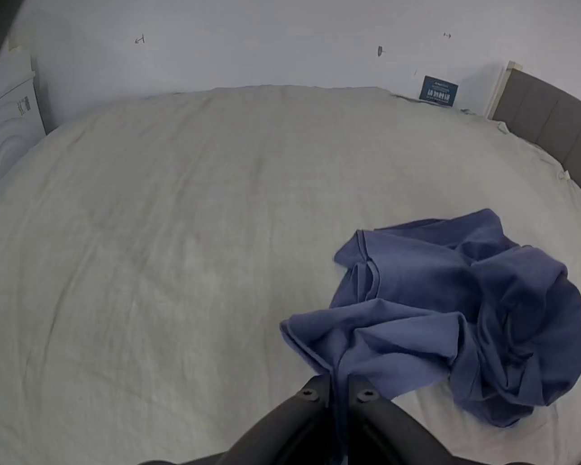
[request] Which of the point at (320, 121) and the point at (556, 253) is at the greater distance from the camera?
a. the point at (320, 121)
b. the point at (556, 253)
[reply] a.
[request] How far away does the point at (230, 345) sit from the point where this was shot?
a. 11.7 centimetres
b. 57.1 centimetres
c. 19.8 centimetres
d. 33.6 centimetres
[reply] c.
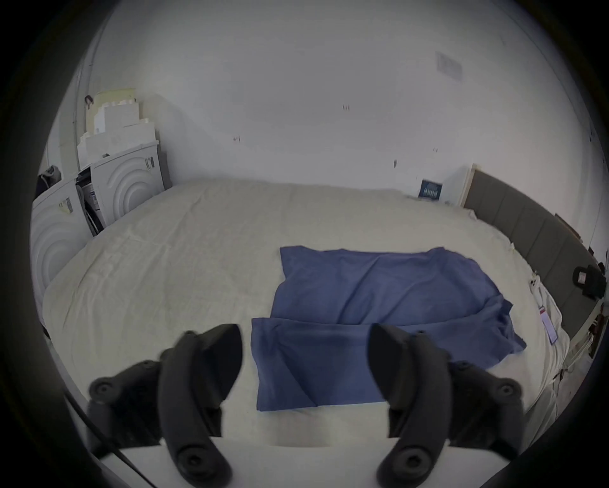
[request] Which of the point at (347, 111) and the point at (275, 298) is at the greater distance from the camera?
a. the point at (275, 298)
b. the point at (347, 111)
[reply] b.
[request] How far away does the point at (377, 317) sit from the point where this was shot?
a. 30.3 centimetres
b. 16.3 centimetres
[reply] a.
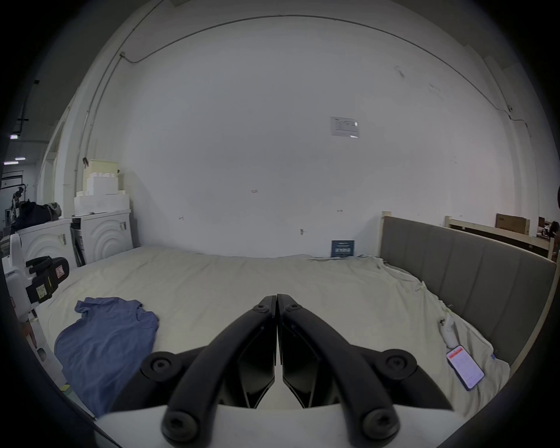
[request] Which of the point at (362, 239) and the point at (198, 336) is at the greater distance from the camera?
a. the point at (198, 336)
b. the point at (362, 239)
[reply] b.
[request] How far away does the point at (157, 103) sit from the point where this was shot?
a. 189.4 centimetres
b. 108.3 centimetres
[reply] b.
